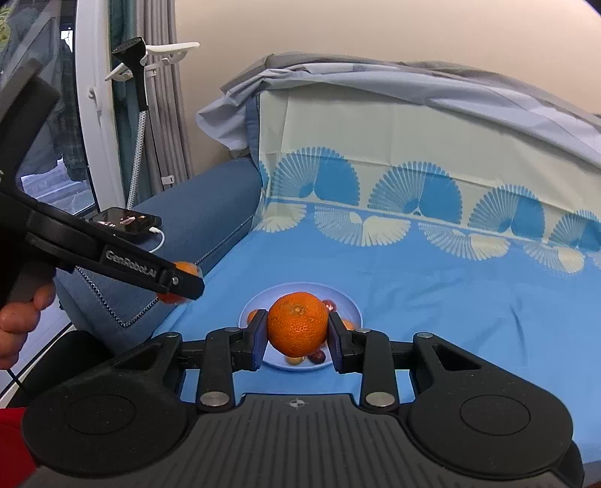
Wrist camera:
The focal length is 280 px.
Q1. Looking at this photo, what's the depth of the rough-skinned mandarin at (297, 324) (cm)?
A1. 12.5 cm

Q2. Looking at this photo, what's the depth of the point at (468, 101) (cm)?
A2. 57.5 cm

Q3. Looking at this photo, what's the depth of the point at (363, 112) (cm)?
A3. 69.3 cm

